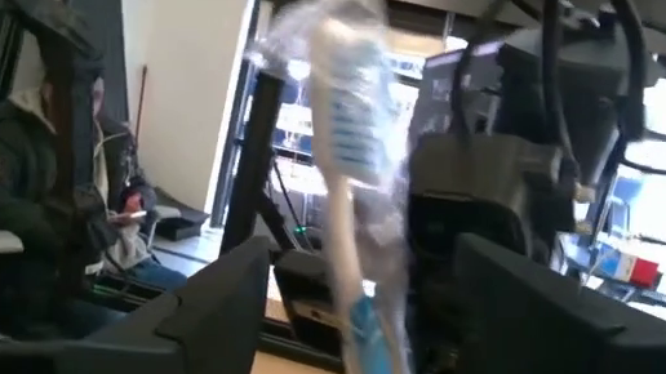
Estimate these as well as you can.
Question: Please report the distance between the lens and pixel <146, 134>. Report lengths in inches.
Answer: 139.5

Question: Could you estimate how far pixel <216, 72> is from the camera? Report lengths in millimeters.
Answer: 3453

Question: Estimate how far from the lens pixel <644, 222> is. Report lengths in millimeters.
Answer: 3408

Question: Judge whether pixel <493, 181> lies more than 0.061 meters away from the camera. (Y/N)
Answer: Y.

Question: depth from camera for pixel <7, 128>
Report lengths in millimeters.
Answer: 1184

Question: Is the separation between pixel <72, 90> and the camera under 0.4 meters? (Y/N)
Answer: N.

